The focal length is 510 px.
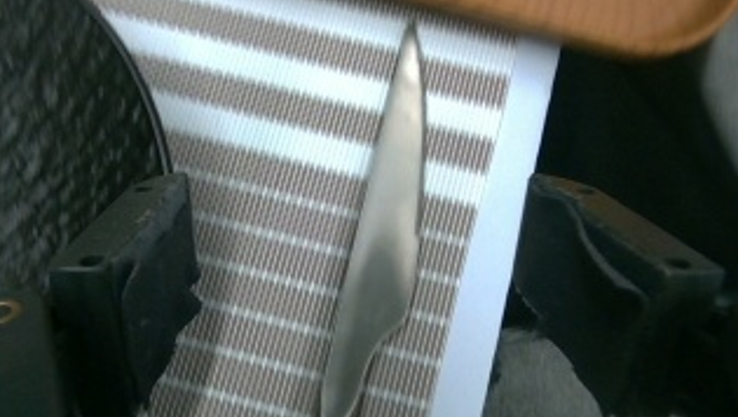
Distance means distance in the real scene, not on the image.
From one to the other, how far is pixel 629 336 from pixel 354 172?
4.01 inches

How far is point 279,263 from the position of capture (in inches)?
6.24

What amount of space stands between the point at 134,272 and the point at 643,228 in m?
0.082

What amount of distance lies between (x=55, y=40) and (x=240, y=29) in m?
0.057

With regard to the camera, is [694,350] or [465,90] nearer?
[694,350]

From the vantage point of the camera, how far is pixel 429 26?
0.575ft

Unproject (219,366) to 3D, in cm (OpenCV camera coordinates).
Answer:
(-4.6, 4.9, 15.2)

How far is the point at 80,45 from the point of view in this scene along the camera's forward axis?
14.5cm

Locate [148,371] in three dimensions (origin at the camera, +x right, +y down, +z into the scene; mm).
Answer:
(-35, 26, 78)

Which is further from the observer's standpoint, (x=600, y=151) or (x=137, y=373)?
(x=600, y=151)

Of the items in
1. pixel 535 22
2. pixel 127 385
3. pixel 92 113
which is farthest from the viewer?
pixel 535 22

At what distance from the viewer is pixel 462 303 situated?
0.162 meters

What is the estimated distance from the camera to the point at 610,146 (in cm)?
20.9

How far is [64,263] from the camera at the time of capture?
0.069 meters

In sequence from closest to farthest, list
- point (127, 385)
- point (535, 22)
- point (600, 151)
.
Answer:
point (127, 385) → point (535, 22) → point (600, 151)

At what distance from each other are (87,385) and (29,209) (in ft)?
0.328

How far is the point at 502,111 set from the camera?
17.3 centimetres

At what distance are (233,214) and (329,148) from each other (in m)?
0.038

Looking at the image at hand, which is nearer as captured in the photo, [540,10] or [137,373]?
[137,373]

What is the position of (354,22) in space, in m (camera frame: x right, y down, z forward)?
(-0.005, -0.063, 0.174)

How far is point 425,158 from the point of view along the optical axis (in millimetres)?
168

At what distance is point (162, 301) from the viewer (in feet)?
0.281

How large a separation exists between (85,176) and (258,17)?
0.077 meters
